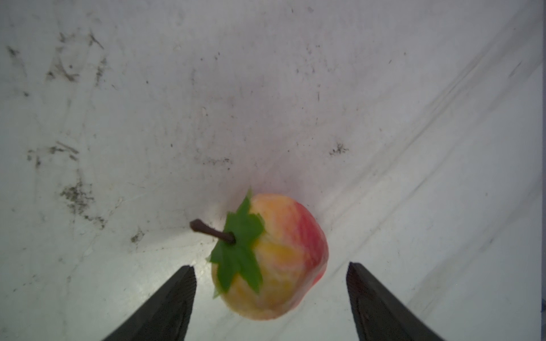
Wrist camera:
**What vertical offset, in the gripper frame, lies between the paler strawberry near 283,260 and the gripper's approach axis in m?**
0.016 meters up

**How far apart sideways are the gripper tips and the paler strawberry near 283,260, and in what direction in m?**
0.007 meters to the right

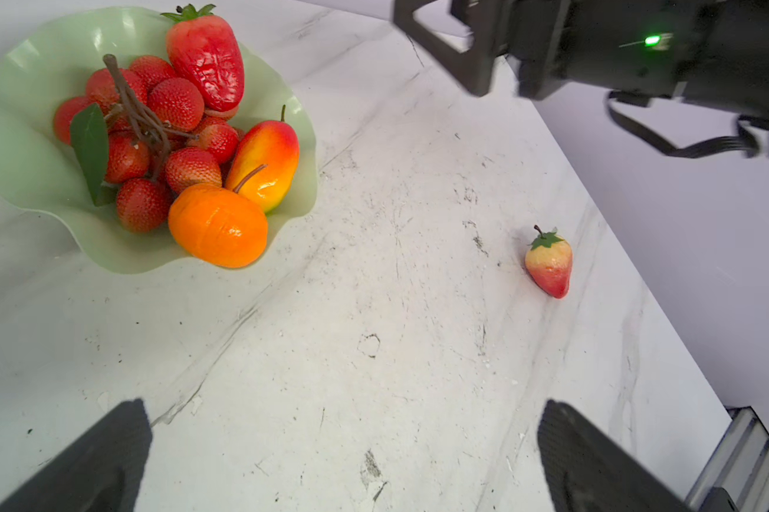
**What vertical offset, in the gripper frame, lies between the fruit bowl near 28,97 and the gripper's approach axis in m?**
0.024 meters up

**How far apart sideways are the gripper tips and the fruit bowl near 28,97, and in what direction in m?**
0.215 meters to the left

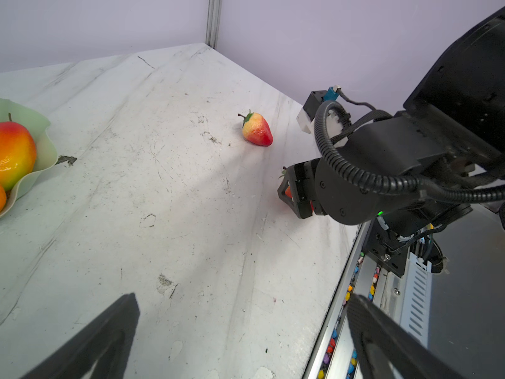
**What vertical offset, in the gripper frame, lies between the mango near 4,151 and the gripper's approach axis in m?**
0.014 meters up

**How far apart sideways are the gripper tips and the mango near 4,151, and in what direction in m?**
0.265 meters to the left

